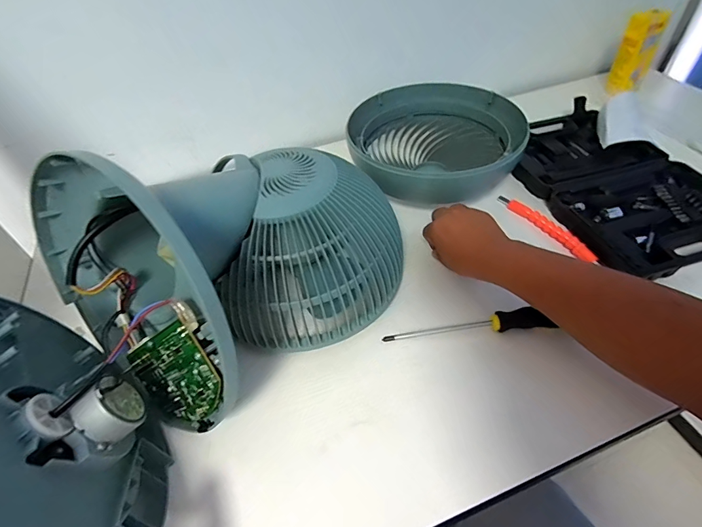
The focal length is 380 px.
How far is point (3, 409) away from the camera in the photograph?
0.247m

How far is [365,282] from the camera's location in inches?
18.33

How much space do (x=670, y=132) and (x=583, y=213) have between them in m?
0.329

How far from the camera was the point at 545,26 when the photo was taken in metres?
1.083

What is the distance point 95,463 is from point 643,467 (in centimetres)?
104.7

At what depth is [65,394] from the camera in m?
0.282

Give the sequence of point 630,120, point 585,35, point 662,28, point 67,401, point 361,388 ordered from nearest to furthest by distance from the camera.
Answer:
point 67,401
point 361,388
point 630,120
point 662,28
point 585,35

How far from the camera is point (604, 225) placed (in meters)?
0.496

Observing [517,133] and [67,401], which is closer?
[67,401]

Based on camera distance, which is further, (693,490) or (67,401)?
(693,490)

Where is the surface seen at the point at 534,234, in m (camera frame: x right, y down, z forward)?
(0.257, -0.039, 0.533)

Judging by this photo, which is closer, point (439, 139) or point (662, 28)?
point (439, 139)

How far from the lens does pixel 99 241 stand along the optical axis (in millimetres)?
385

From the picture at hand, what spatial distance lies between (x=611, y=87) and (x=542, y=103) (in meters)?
0.137

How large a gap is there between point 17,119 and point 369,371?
61.0 centimetres

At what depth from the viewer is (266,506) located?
32.0 cm

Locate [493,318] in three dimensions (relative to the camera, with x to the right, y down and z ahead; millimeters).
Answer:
(157, 61, 413)

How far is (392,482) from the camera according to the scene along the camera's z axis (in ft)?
1.102

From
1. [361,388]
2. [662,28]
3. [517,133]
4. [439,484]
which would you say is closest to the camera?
[439,484]

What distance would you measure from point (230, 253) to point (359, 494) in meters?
0.247

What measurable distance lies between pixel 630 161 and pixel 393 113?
14.74 inches

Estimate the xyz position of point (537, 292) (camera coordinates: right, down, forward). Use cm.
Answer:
(18.0, 2.9, 36.3)

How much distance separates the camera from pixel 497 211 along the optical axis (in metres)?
0.574
